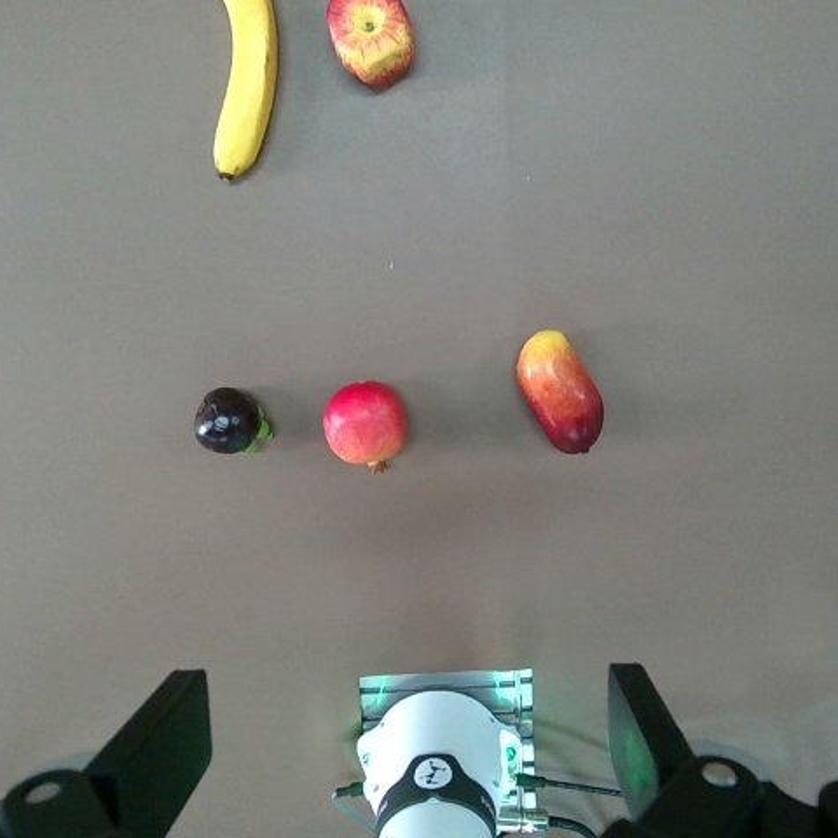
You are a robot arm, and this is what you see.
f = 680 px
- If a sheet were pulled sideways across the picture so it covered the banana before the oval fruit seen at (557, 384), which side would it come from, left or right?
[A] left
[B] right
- [A]
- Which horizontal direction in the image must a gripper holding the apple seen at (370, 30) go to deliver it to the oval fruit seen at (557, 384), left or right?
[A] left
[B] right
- [B]
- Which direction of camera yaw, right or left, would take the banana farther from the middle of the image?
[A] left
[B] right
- [B]
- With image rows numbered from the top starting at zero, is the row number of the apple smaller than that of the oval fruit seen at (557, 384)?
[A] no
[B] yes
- [B]
